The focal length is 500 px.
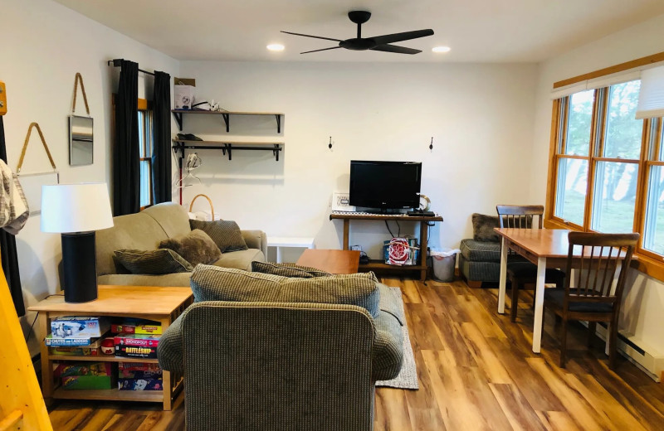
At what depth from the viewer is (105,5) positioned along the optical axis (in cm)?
348

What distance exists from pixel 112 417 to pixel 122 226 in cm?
142

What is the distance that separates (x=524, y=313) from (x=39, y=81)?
14.1 feet

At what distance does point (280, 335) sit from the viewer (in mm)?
1905

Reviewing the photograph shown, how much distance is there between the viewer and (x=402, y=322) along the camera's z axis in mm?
2404

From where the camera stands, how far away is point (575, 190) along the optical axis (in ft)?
15.9

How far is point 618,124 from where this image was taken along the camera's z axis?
162 inches

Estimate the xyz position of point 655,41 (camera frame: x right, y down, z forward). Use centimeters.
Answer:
(231, -124, 356)

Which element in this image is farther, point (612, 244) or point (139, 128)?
point (139, 128)

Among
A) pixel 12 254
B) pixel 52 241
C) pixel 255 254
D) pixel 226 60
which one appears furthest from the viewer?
pixel 226 60

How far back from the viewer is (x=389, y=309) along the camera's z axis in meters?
2.40

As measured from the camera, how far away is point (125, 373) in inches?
110

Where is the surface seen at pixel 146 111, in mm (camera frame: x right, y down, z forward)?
(-1852, -1040, 4988)

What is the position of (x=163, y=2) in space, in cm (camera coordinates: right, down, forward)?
(-114, -144, 337)

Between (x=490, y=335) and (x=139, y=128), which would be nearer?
(x=490, y=335)

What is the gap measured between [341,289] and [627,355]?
108 inches

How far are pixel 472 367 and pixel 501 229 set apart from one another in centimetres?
154

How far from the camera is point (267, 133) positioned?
594cm

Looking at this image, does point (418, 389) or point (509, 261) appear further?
point (509, 261)

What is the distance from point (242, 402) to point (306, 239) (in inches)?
154

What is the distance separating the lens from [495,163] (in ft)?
19.3

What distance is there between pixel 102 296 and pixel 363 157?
3.66 metres

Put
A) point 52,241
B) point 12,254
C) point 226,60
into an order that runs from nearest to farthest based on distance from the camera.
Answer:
point 12,254, point 52,241, point 226,60
